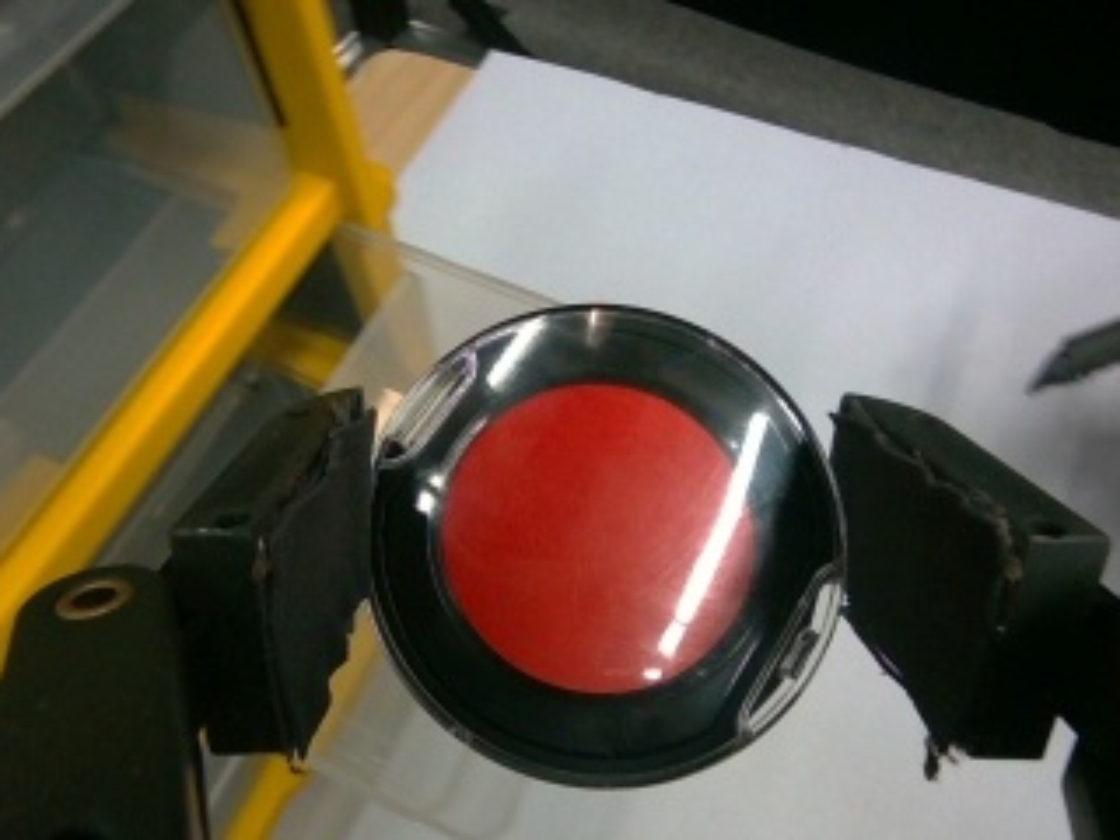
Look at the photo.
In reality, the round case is 5 centimeters wide.
